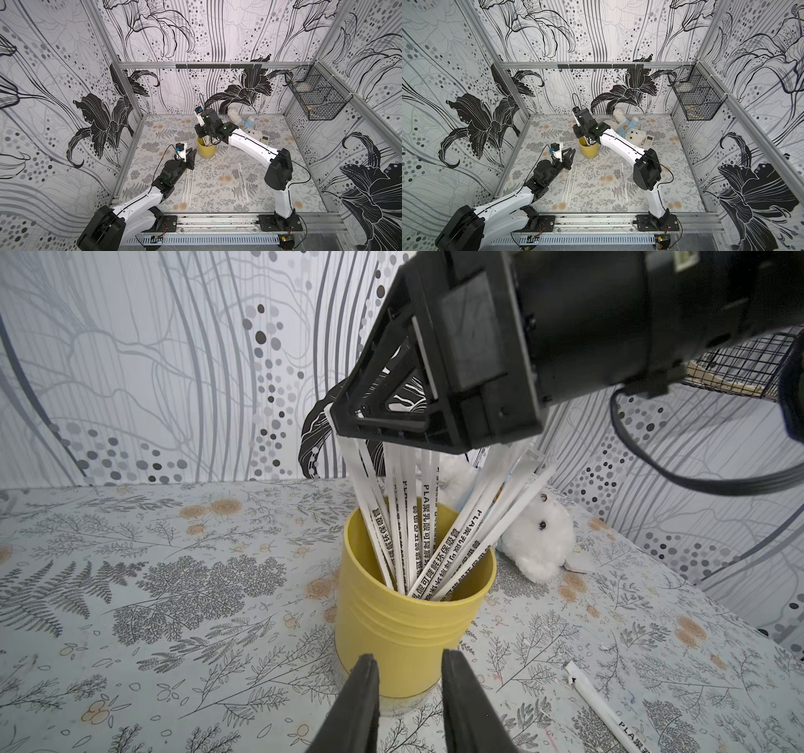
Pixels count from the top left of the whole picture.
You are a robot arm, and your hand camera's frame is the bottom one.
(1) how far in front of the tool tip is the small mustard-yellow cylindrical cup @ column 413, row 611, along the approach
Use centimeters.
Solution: 6.0cm
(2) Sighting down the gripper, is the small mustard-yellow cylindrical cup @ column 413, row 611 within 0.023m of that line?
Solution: Nope
